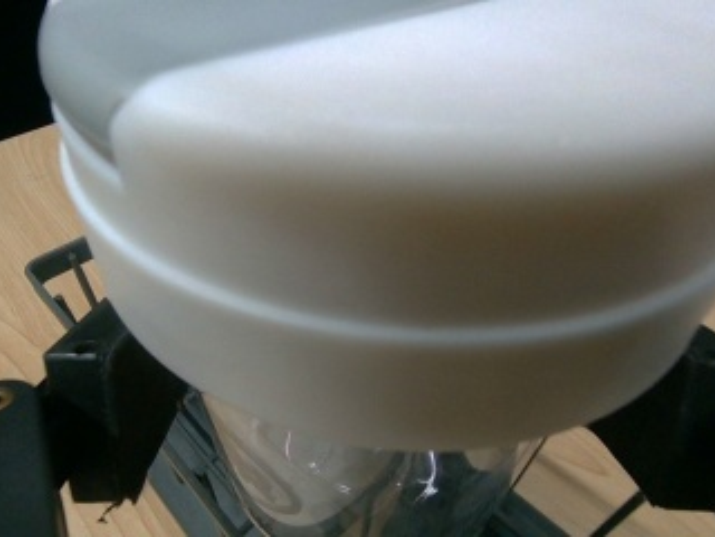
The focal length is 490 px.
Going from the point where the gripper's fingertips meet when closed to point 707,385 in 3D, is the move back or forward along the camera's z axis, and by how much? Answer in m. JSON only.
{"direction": "back", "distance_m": 0.041}

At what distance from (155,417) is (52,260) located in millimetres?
115

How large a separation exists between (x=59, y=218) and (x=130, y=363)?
33.0 centimetres

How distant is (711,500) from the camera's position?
0.253 ft

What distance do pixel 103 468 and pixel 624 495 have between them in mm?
227

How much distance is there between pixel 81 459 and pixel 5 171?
41.7 cm

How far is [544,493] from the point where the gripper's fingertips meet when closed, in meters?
0.163

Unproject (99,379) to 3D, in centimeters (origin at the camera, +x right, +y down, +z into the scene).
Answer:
(-3.6, 1.6, 6.6)

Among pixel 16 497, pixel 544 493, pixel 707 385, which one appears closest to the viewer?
pixel 16 497

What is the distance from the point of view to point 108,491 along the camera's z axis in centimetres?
7.0

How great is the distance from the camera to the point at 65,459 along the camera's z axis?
0.068m

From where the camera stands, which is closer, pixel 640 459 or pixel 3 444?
pixel 3 444

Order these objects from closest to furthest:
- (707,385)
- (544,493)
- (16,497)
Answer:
(16,497), (707,385), (544,493)

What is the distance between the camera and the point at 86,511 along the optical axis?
0.645 ft

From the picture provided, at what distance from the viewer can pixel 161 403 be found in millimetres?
81

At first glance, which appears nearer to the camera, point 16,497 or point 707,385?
point 16,497

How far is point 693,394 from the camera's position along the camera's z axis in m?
0.072

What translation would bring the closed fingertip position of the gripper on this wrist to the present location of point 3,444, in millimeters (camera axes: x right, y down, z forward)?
(-42, 14, -58)

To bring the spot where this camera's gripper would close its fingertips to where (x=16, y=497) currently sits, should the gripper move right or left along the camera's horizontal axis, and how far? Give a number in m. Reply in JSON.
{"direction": "left", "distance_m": 0.036}

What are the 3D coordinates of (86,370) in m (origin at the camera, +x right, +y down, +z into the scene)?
(-0.038, 0.014, 0.065)

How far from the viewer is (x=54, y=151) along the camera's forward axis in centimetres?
40.7

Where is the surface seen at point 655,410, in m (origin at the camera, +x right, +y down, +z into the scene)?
(0.045, 0.022, 0.077)

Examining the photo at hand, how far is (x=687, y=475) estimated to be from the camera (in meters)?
0.076

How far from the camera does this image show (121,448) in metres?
0.069

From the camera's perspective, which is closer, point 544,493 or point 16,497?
point 16,497
